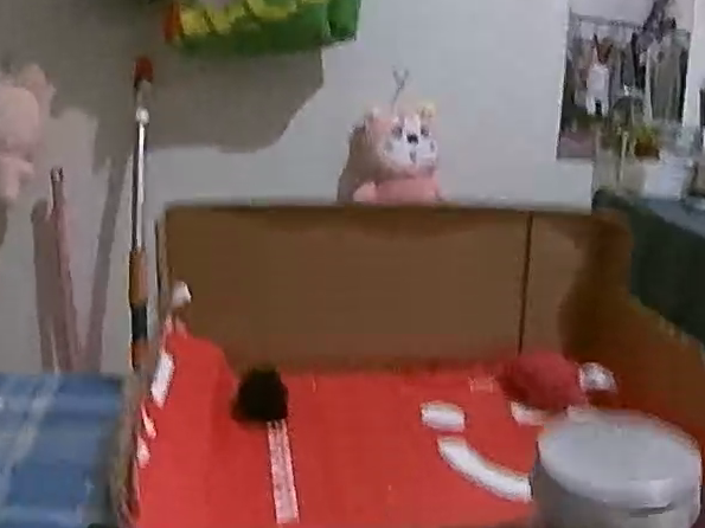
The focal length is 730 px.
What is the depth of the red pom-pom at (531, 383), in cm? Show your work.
Actual size ≈ 5.9 cm
Edges: (504, 388), (580, 375)
Size in pixels = sqrt((580 - 504)^2 + (388 - 375)^2) = 77 px
Depth = focal length * actual size / size in pixels = 730 * 5.9 / 77 = 55.9 cm
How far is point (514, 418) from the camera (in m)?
0.53
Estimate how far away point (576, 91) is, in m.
1.41
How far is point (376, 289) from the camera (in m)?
0.56
